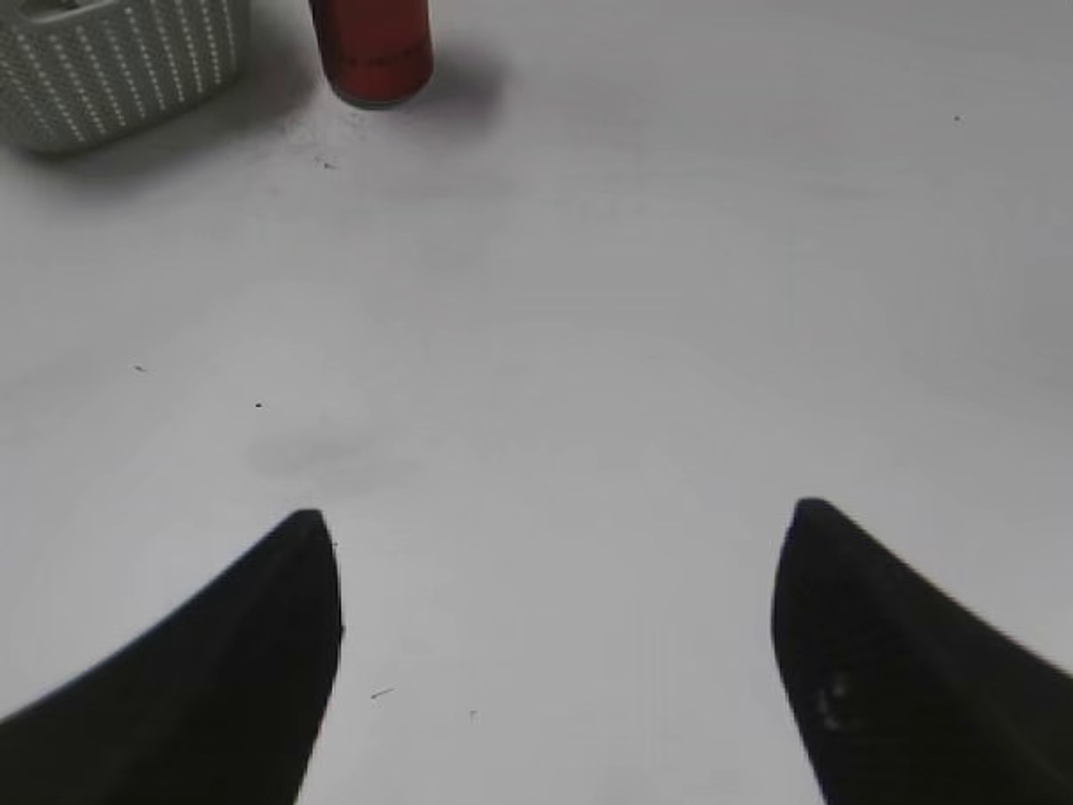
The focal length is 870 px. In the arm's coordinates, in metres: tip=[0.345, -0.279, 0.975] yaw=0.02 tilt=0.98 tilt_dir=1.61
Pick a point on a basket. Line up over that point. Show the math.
Basket: at (125, 73)
Going straight down, the gripper lands at: (574, 780)
Gap right in the image ≈ -0.191 m
Gap up in the image ≈ 0.282 m
Image right, in the arm's axes = (cos(yaw), sin(yaw)) = (cos(0.02), sin(0.02)) = (1.000, 0.020)
Image up, in the arm's axes = (-sin(yaw), cos(yaw)) = (-0.020, 1.000)
Move = gap right · image right + gap up · image up = -0.191 · (1.000, 0.020) + 0.282 · (-0.020, 1.000) = (-0.197, 0.278) m
Goal = tip + move = (0.345, -0.279) + (-0.197, 0.278) = (0.148, -0.001) m
Length of the move = √((-0.197)² + 0.278²) = 0.341 m
Lined up before the move (within 0.02 m)? 0.341 ≥ 0.02, so no
